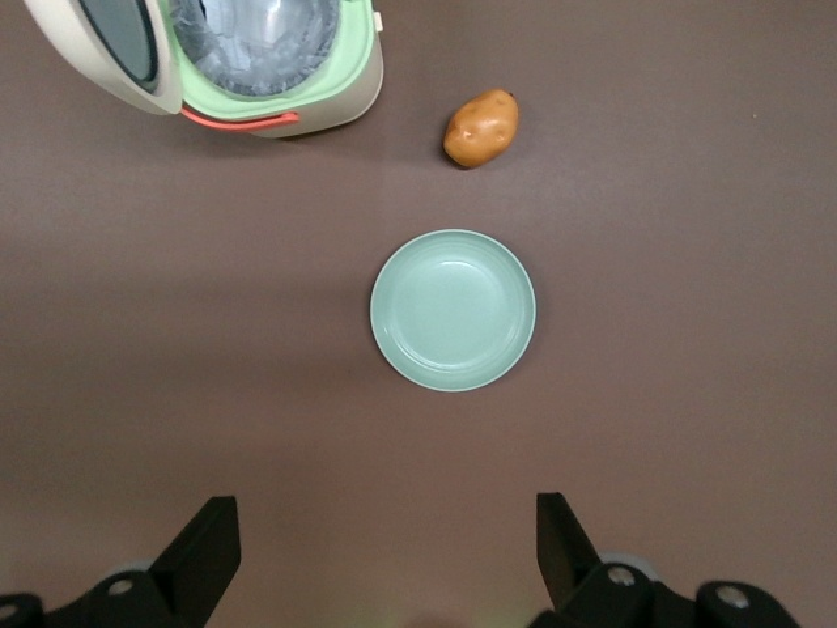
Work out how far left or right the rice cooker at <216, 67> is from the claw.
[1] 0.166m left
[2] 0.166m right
1
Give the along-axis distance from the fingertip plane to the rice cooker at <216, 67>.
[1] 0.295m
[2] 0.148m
1
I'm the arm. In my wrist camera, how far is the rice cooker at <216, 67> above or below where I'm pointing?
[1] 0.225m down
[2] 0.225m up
2
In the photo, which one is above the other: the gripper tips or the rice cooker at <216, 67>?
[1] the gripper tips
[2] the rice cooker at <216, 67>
2
